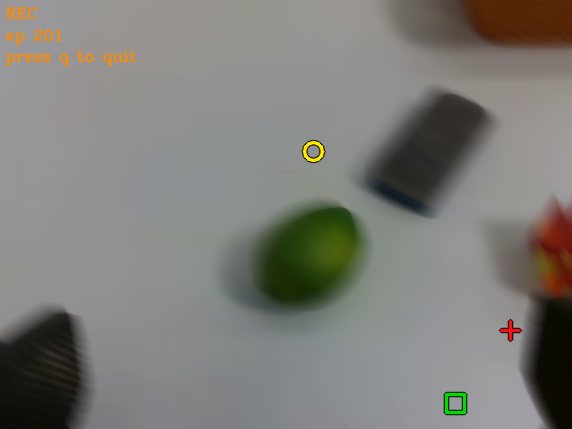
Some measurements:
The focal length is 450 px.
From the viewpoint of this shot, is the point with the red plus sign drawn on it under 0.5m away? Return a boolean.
true

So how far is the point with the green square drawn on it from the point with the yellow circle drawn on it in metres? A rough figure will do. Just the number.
0.19

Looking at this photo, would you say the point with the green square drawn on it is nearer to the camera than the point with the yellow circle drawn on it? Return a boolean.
true

